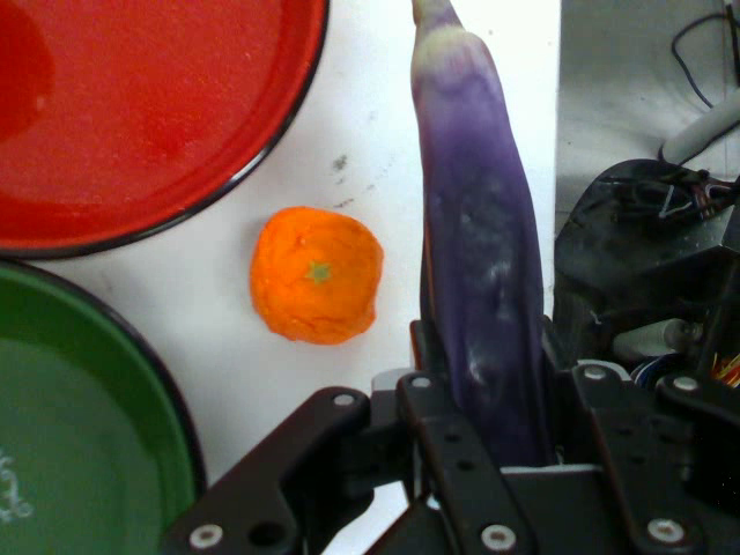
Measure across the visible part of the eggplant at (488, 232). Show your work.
True size ≈ 2.8 cm
Opposite edges: (425, 236), (536, 229)
Apparent size = √((536 - 425)² + (236 - 229)²) = 111 px
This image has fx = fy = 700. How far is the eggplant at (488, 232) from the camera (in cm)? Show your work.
Depth = focal length · true size / apparent size = 700 · 2.8 / 111 = 17.7 cm
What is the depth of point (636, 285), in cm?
71.9
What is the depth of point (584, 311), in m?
0.74
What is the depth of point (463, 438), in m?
0.12
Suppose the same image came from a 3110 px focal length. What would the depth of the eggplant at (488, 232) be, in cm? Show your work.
Depth = focal length · true size / apparent size = 3110 · 2.8 / 111 = 78.5 cm
